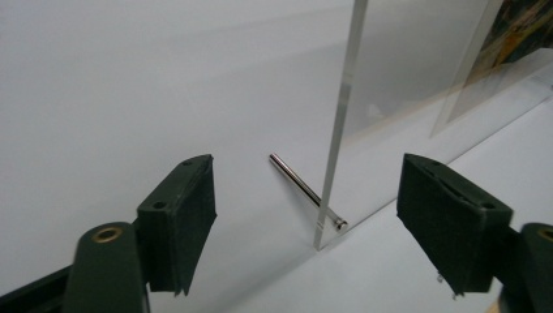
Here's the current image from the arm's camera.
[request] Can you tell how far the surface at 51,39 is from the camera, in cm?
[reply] 24.3 centimeters
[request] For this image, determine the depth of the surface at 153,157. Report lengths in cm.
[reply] 18.3 centimeters
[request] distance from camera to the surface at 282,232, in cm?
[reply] 16.3 centimeters
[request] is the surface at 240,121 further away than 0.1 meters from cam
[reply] yes
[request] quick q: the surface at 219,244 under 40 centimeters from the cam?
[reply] yes
